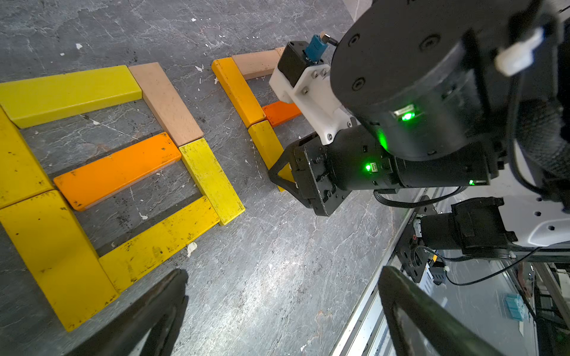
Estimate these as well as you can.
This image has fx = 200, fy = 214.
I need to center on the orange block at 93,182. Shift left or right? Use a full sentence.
The orange block at 93,182 is positioned to the gripper's left.

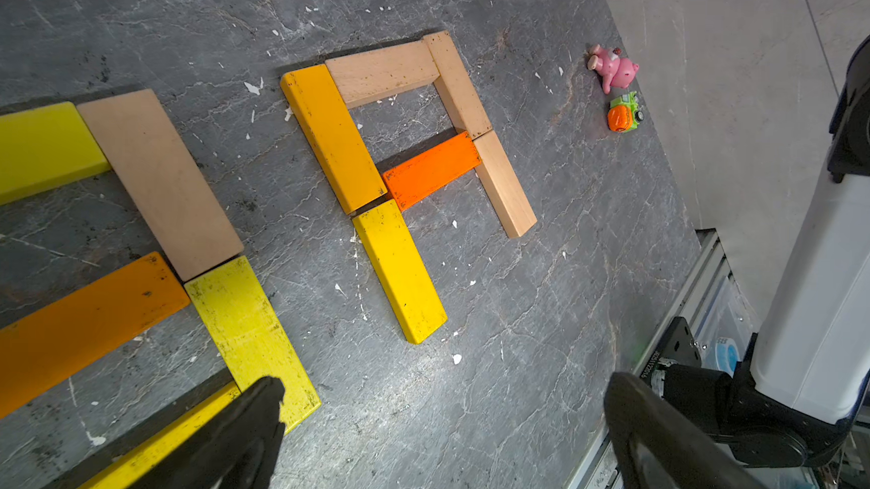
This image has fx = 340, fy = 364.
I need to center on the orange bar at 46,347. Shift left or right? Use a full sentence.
The orange bar at 46,347 is positioned to the gripper's left.

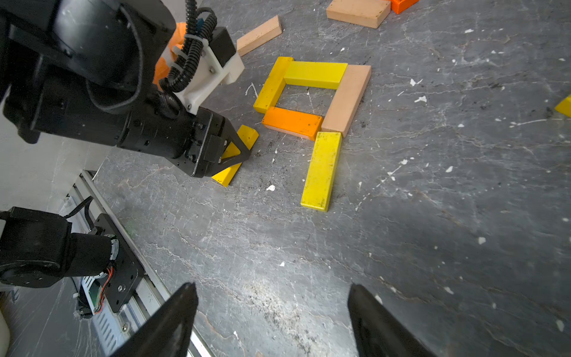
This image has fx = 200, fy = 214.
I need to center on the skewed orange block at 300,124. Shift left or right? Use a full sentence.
The skewed orange block at 300,124 is positioned to the gripper's right.

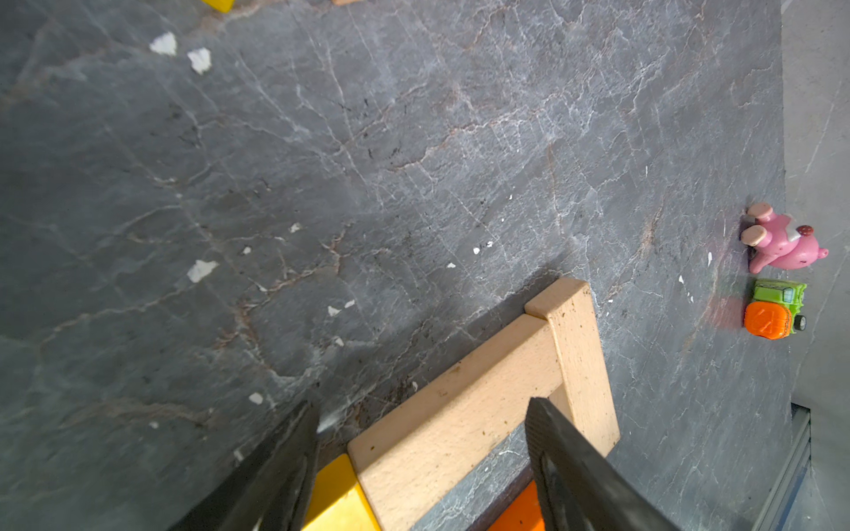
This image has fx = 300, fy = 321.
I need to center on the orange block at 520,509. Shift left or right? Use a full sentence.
The orange block at 520,509 is positioned to the gripper's right.

